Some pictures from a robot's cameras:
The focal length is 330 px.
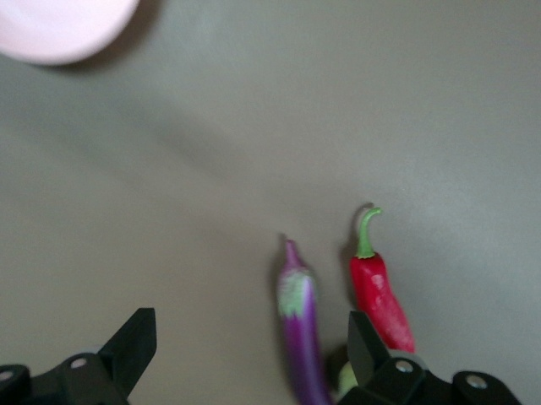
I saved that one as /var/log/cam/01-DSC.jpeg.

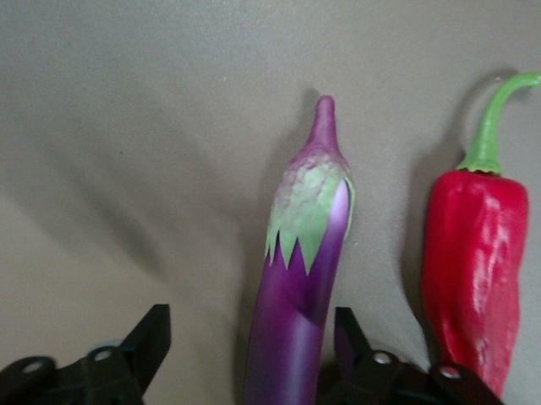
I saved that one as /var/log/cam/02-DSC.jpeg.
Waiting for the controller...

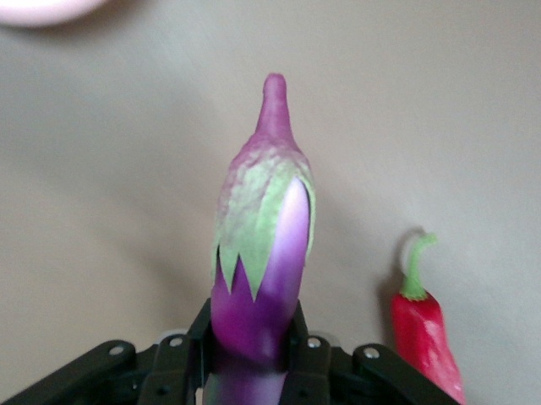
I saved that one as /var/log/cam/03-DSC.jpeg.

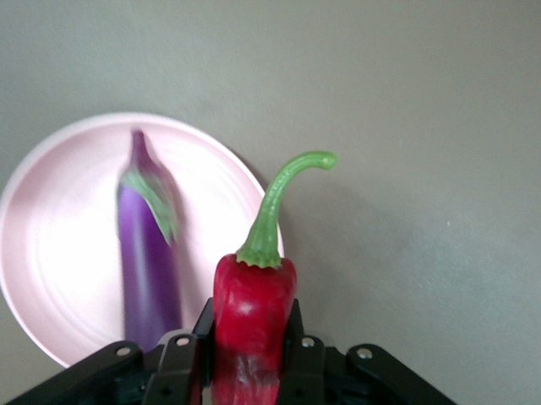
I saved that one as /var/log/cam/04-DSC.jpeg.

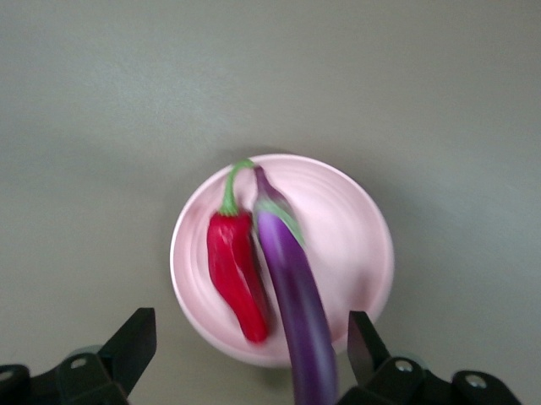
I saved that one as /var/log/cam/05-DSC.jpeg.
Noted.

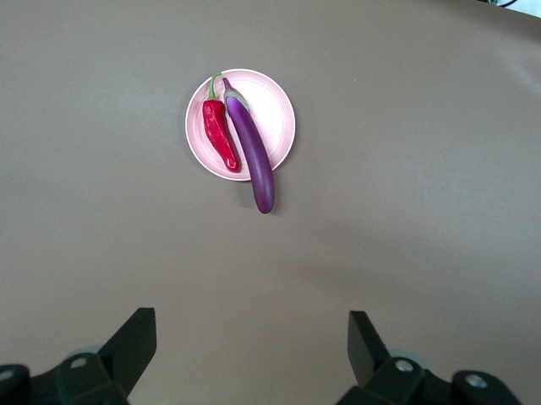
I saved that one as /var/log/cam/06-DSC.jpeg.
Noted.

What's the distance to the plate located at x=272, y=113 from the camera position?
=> 61 cm.
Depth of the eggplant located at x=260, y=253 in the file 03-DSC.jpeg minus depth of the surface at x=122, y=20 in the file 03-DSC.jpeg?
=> -13 cm.
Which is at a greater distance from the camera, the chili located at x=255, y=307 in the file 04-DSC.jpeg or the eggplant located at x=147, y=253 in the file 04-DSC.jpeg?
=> The eggplant.
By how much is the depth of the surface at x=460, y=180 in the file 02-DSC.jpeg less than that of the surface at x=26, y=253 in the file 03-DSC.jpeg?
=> 12 cm.
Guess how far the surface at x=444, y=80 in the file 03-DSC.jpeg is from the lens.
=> 24 cm.
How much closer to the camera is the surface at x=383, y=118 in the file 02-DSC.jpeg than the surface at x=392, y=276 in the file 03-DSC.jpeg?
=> 11 cm.
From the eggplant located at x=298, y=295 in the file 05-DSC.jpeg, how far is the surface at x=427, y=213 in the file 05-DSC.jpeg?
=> 15 cm.
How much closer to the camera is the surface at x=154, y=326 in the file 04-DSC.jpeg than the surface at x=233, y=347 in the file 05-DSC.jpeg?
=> 11 cm.
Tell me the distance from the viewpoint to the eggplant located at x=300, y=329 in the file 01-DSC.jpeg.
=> 33 cm.
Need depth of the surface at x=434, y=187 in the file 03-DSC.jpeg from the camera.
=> 26 cm.
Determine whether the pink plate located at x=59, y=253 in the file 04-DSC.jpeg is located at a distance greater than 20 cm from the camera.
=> Yes.
